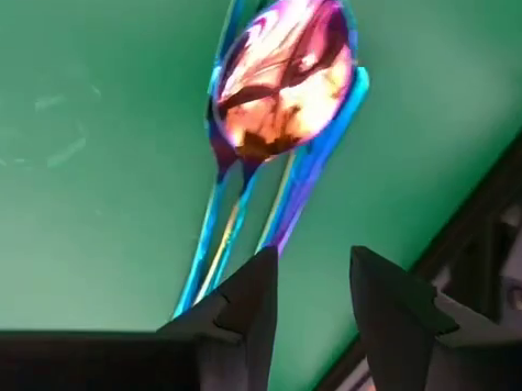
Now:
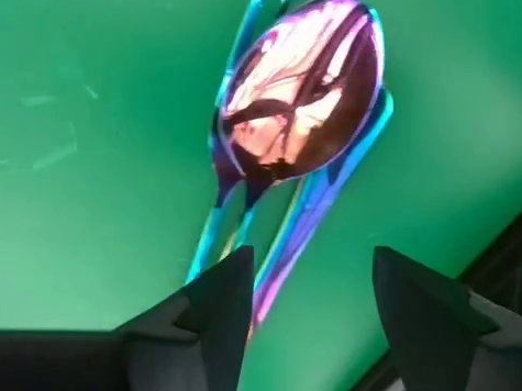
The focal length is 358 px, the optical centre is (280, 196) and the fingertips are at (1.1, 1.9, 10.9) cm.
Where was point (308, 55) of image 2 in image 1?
[288, 44]
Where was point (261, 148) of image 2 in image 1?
[253, 128]
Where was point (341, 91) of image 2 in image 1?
[320, 73]
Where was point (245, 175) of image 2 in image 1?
[241, 153]
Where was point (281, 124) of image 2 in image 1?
[270, 105]
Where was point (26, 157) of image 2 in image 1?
[40, 155]
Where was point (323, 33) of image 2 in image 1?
[300, 23]
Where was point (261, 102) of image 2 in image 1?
[249, 88]
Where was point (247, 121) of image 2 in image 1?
[239, 105]
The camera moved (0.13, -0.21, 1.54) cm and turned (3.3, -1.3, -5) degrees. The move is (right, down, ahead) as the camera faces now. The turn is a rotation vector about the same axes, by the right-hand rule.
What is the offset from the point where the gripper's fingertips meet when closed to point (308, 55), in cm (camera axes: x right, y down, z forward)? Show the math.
Match in image 1: (288, 44)
Lens distortion: small, but the parallax is too slight for a reliable depth
Depth by eye: about 9.5 cm
Right of the camera = (x - centre x) * depth / focal length = (308 - 280) * 9.5 / 358 = 0.7 cm
Down from the camera = (y - centre y) * depth / focal length = (55 - 196) * 9.5 / 358 = -3.7 cm
Offset = (right, down, depth) - fingertips = (0.7, -3.7, 9.5) - (1.1, 1.9, 10.9) = (-0.4, -5.6, -1.4) cm
Is that point where the fingertips would close? no
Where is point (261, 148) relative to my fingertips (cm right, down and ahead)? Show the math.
Match in image 1: (253, 128)
Lens distortion: small
Without the rotation = (253, 128) rotated by (-3.3, 1.3, 5) degrees = (266, 147)
Disparity in x = 266 - 261 = 5 px, too small to triangulate
Depth by eye: about 10.7 cm
Right of the camera = (x - centre x) * depth / focal length = (261 - 280) * 10.7 / 358 = -0.6 cm
Down from the camera = (y - centre y) * depth / focal length = (148 - 196) * 10.7 / 358 = -1.4 cm
Offset = (right, down, depth) - fingertips = (-0.6, -1.4, 10.7) - (1.1, 1.9, 10.9) = (-1.7, -3.3, -0.2) cm
Is that point where the fingertips would close? no
